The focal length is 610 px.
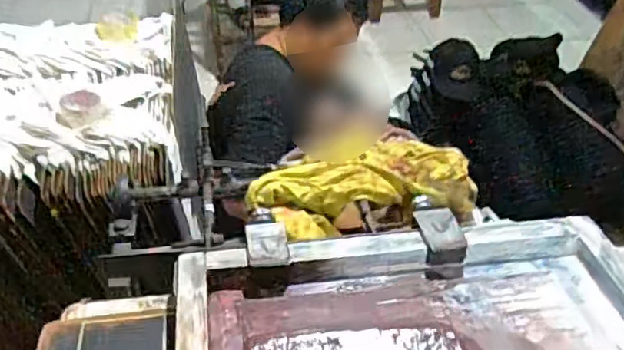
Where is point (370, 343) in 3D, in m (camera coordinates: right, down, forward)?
(0.068, 0.197, 0.716)

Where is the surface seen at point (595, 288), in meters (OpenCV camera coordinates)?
(0.361, 0.145, 0.782)

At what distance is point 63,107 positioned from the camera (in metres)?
1.34

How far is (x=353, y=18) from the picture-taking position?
1.57 meters

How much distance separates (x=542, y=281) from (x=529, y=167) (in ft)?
4.17

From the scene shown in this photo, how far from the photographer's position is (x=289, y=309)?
2.490 ft

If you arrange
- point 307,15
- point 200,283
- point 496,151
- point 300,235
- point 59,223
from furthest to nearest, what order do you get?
point 496,151 → point 307,15 → point 59,223 → point 300,235 → point 200,283

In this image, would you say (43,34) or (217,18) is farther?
(217,18)

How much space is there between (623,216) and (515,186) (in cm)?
33.1

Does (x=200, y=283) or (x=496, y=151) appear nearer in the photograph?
(x=200, y=283)

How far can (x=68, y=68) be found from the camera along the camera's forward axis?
1.54 meters

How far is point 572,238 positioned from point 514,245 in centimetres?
7.5

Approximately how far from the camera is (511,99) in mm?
2061

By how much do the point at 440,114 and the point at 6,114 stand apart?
4.516 ft

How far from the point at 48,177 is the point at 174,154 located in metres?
0.26

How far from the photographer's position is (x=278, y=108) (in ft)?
5.10

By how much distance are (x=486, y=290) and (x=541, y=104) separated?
1.39 meters

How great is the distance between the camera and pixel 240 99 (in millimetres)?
1568

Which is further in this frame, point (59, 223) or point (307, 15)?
point (307, 15)

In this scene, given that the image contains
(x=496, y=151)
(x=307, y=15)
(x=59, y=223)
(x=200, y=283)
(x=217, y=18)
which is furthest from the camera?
(x=217, y=18)

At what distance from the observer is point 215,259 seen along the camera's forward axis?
30.33 inches

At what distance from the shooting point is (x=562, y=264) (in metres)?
0.82

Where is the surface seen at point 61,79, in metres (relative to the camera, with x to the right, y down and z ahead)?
(-0.621, -0.237, 1.517)
